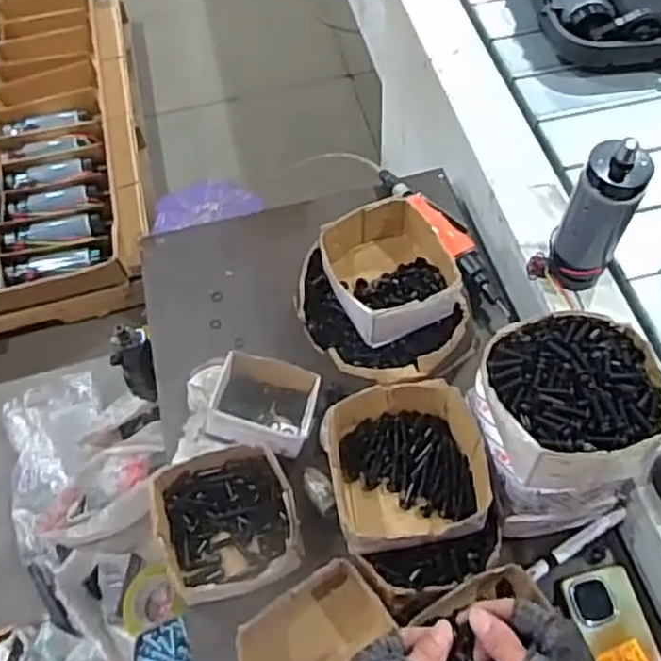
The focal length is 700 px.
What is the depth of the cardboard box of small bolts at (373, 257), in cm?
89.0
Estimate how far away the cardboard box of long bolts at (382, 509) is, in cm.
72.8
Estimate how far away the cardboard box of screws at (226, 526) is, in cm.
78.0
